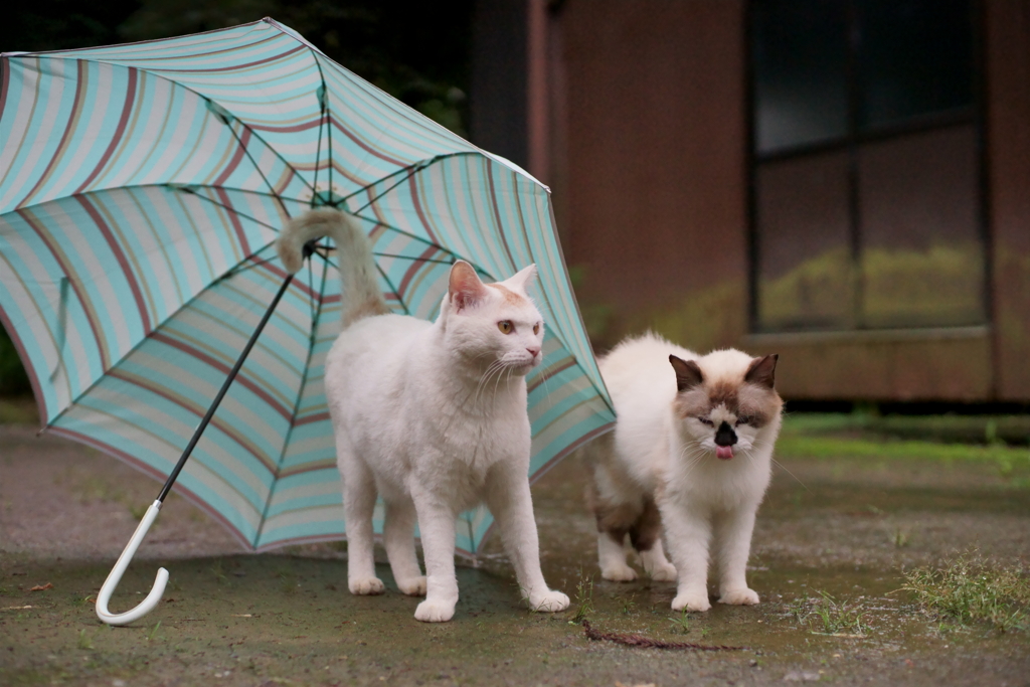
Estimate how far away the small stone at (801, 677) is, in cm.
234.0
